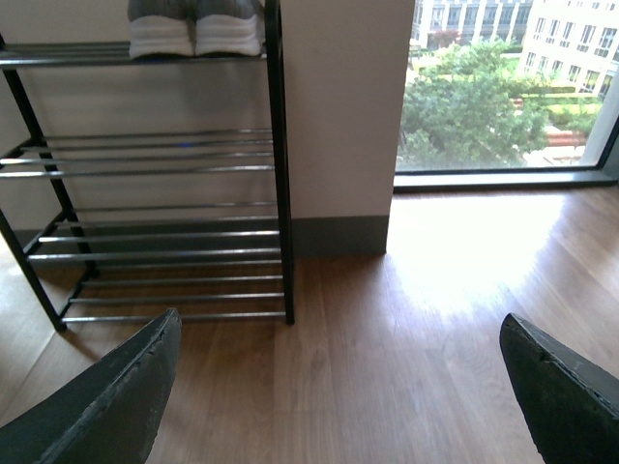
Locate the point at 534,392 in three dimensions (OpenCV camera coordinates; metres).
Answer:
(0.049, 0.034, 0.083)

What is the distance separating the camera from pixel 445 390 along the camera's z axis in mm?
655

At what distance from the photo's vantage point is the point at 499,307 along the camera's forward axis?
0.81m

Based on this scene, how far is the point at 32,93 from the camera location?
71.1 cm

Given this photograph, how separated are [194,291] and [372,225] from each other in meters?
0.45

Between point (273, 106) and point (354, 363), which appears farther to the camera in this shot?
point (354, 363)

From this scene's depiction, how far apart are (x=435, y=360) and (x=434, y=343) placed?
39mm

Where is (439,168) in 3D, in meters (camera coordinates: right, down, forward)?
(0.447, -0.234, 1.325)

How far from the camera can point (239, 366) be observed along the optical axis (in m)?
0.70

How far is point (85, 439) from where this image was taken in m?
0.06

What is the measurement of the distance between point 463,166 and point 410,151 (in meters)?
0.20

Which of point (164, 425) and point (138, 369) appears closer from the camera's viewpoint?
point (138, 369)

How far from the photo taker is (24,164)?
697 millimetres

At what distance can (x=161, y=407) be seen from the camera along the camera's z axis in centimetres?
8.7

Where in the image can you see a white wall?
(338,97)

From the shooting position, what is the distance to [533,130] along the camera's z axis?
4.190ft

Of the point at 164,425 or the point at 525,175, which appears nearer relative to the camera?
the point at 164,425

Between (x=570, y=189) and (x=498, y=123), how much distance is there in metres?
0.33
